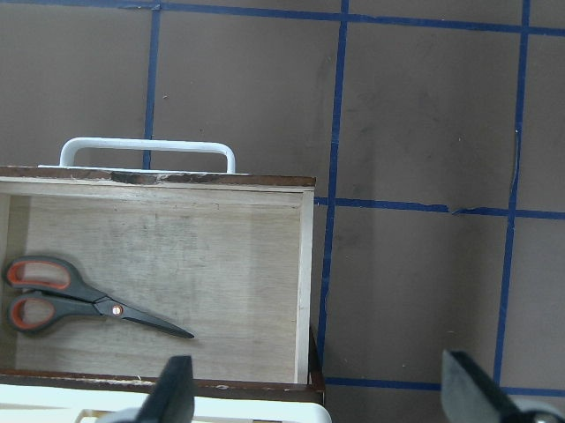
Operator: Which side of the fingers is the scissors at <62, 294> on, and how far over in millimetres?
Robot: 234 millimetres to the left
Operator: How far is the white bar handle at <75, 144> in front of your fingers, counting only the gripper's forward direction in millimetres?
Robot: 235 millimetres
Operator: Project the fingertip-to-scissors at <62, 294> vector onto the approach axis: how long is it in millimetres?
Robot: 239 millimetres
